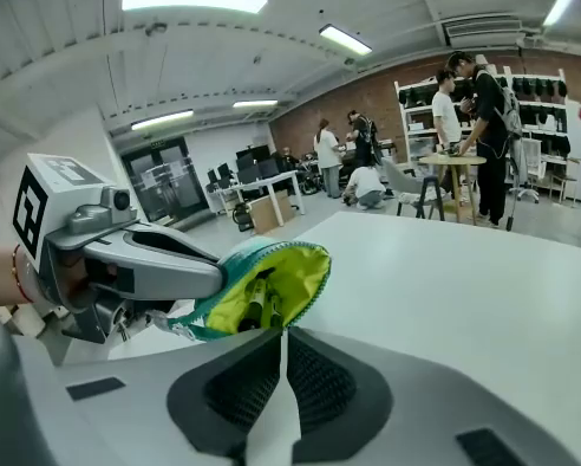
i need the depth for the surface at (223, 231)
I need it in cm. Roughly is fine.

approximately 354 cm

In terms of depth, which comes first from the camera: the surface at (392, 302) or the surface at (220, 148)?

the surface at (392, 302)

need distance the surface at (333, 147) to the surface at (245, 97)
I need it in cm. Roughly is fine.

approximately 267 cm

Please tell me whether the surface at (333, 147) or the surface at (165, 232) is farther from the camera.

the surface at (333, 147)

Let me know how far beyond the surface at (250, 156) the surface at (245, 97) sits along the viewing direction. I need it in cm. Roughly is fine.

approximately 100 cm

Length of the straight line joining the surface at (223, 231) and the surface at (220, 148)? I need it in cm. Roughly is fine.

approximately 320 cm

